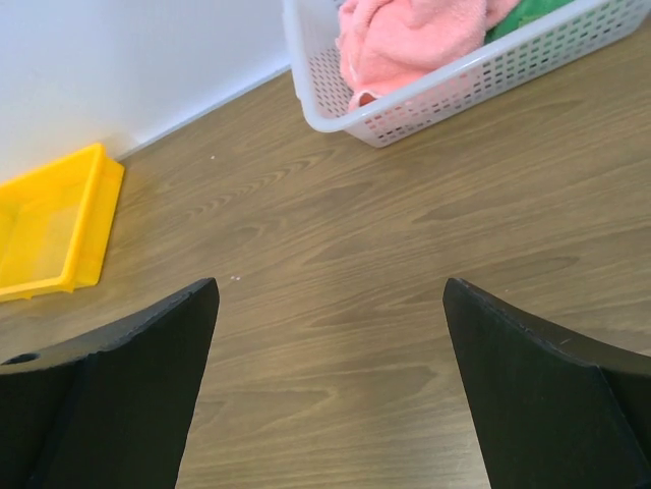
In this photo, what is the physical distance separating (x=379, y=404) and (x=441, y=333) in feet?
0.292

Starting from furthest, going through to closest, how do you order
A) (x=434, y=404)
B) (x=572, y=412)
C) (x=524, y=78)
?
(x=524, y=78)
(x=434, y=404)
(x=572, y=412)

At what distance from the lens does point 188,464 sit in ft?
1.444

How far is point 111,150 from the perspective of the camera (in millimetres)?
744

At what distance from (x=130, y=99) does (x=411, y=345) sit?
1.887 feet

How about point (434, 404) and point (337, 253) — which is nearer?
point (434, 404)

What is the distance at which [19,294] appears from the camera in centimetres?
66.6

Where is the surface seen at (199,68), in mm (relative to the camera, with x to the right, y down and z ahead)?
(-197, -234, 617)

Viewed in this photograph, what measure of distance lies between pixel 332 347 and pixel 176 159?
1.387ft

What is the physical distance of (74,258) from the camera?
0.597 metres

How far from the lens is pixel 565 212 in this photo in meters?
0.357

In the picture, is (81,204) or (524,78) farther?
(81,204)

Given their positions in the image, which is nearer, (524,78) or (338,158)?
(524,78)

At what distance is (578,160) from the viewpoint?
369 millimetres

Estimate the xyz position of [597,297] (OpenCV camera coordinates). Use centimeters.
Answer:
(21.8, 6.1, 32.2)

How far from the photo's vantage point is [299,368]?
0.423 metres

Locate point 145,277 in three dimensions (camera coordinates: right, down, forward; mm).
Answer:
(-271, 79, 590)

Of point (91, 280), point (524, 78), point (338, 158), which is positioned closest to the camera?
point (524, 78)

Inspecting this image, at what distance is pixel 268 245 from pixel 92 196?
0.341 meters

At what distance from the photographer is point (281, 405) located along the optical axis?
1.363ft

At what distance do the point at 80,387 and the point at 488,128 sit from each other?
431 mm

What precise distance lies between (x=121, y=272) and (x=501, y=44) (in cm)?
59.1

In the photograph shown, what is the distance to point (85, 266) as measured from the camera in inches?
24.18
